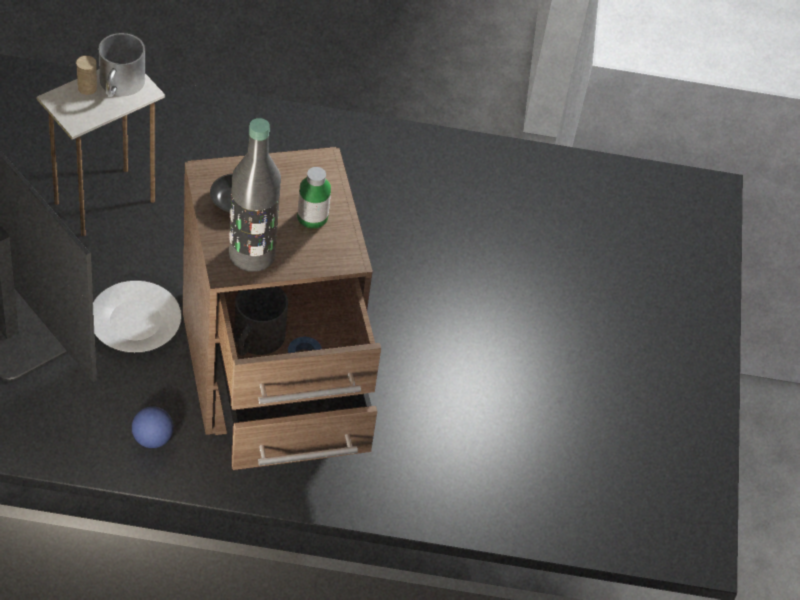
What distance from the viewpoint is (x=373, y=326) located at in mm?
3479

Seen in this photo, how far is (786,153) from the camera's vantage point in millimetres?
3899

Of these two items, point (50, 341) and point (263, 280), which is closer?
point (263, 280)

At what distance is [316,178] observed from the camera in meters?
2.998

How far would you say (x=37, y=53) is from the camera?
4933mm

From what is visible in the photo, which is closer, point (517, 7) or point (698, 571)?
point (698, 571)

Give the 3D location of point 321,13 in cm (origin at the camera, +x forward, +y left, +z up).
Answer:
(514.0, 21.8, 79.5)

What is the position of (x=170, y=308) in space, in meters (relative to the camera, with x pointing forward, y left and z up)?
(3.442, 0.427, -0.016)

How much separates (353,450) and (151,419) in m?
0.393

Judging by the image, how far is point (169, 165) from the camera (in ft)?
12.075

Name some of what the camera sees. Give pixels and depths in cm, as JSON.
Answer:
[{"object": "mug", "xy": [122, 64], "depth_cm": 332.0}, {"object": "bottle", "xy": [314, 199], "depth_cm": 301.4}]

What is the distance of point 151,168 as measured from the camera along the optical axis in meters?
3.540

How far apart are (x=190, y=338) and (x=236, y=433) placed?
0.418 m

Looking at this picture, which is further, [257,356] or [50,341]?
[50,341]

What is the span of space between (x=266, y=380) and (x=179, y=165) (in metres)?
0.867

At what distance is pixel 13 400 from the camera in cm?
329.4

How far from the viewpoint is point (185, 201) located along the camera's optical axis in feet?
10.473

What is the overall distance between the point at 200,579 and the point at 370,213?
3.130 feet
